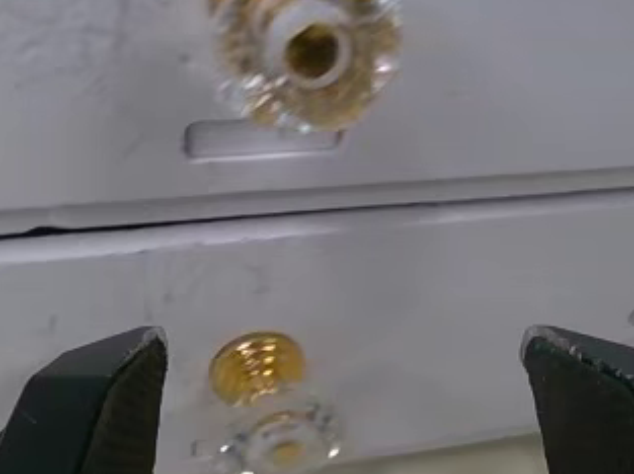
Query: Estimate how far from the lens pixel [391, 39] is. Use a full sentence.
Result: Along the camera's viewing axis, pixel [391, 39] is 8.5 centimeters out.
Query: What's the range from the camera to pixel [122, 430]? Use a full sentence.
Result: The distance between the lens and pixel [122, 430] is 7.4 centimeters.
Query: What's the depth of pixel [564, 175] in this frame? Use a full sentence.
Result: Pixel [564, 175] is at a depth of 11.4 centimeters.
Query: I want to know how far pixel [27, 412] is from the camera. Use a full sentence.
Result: From where the picture was taken, pixel [27, 412] is about 6.8 centimeters away.
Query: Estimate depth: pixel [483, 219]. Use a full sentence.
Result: The distance from the camera to pixel [483, 219] is 11.3 centimeters.
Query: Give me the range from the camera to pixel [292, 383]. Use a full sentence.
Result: In this image, the depth of pixel [292, 383] is roughly 11.8 centimeters.
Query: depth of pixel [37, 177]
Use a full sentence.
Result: From the lens, pixel [37, 177] is about 9.0 centimeters away.
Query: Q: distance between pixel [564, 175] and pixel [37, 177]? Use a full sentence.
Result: The Euclidean distance from pixel [564, 175] to pixel [37, 177] measures 7.1 centimeters.
